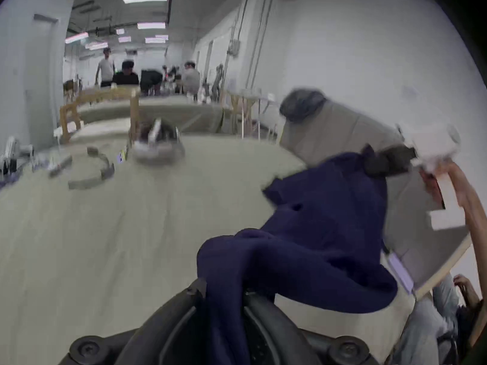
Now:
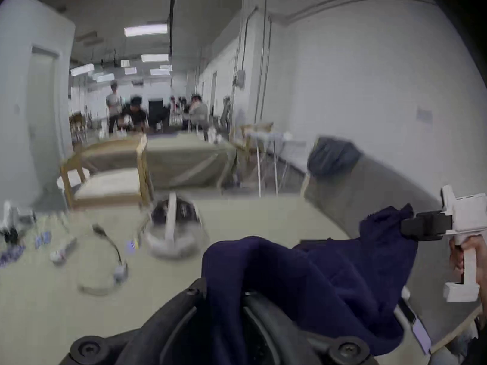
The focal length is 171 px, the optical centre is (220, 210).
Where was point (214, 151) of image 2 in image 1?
[201, 109]
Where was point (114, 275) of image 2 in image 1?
[102, 170]
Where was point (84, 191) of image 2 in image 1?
[78, 134]
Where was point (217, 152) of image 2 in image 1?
[204, 110]
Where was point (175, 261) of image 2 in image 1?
[155, 163]
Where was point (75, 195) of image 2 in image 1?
[71, 138]
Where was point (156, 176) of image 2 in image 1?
hidden
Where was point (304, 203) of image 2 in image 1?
[279, 148]
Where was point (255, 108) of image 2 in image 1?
[247, 77]
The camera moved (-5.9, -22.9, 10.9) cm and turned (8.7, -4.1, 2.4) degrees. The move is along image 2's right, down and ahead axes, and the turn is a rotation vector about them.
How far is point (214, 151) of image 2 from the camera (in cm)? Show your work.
In image 1: (201, 109)
Lens distortion: too large to triangulate
Estimated depth ≈ 177.3 cm
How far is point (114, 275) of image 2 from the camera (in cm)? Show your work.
In image 1: (102, 170)
Lens distortion: too large to triangulate
Estimated depth ≈ 40.9 cm
